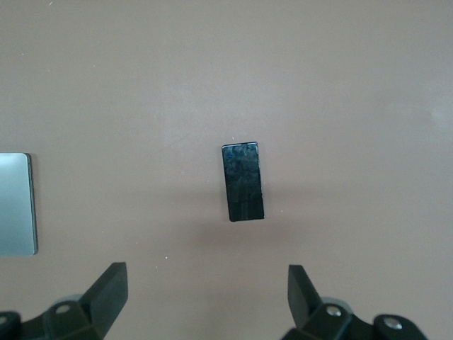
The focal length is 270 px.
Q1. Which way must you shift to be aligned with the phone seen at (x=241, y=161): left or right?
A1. right

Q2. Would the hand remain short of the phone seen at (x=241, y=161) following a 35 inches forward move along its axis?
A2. Nope.

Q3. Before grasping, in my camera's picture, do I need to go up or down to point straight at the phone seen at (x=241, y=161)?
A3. up

